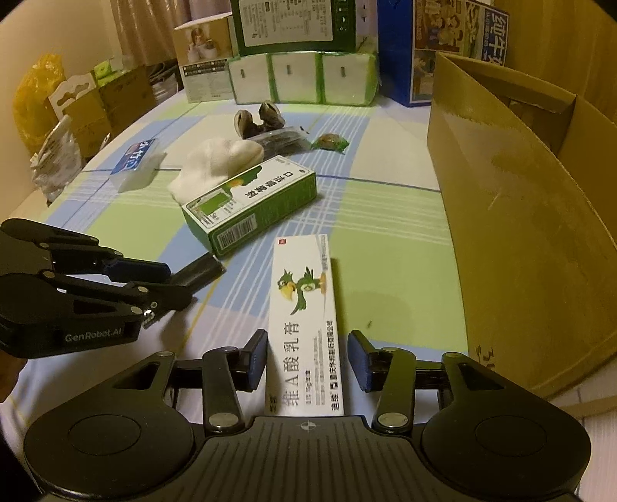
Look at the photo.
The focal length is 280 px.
Checking: how far is the carton seen at column 520, row 231 from my camera right now (centimetres)? Round it. Leave out the unit. 11
which one is more distant the white box seen at column 304, row 328 or pixel column 222, row 231 pixel column 222, row 231
Checking: how far is the carton seen at column 520, row 231 from pixel column 474, row 392 (centimetres)? Round it. Leave out the unit. 9
